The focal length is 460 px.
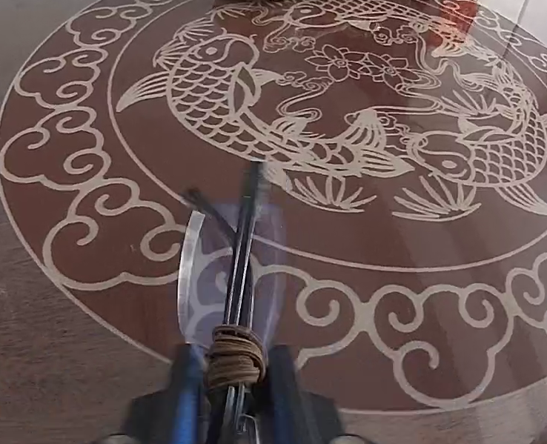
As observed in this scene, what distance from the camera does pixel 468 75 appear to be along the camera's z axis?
24.0cm

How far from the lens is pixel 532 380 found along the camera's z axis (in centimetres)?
13.4

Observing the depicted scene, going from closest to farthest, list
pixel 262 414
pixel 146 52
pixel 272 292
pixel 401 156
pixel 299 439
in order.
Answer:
1. pixel 299 439
2. pixel 262 414
3. pixel 272 292
4. pixel 401 156
5. pixel 146 52

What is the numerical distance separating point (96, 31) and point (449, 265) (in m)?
0.223

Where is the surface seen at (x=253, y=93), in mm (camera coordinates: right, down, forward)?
(-9, -60, 206)

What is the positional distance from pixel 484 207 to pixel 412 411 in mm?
94

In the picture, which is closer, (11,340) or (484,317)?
(11,340)

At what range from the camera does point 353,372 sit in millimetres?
132

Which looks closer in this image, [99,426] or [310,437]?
[310,437]

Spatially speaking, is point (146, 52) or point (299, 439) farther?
point (146, 52)

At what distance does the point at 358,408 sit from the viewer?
0.409ft

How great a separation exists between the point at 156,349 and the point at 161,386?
0.039 ft

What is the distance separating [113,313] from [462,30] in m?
0.283

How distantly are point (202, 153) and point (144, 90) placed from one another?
5.2 centimetres

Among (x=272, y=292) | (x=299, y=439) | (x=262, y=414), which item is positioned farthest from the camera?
(x=272, y=292)

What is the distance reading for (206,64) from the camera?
21.8 centimetres

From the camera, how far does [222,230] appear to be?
15.8 centimetres

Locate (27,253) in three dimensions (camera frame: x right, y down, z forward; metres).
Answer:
(-0.087, 0.011, 0.144)

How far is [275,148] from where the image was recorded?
185mm

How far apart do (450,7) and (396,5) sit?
5.1 centimetres

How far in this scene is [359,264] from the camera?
0.155m

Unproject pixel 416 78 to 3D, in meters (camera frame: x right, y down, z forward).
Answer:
(0.078, -0.077, 0.230)

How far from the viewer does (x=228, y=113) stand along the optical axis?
19.6 centimetres
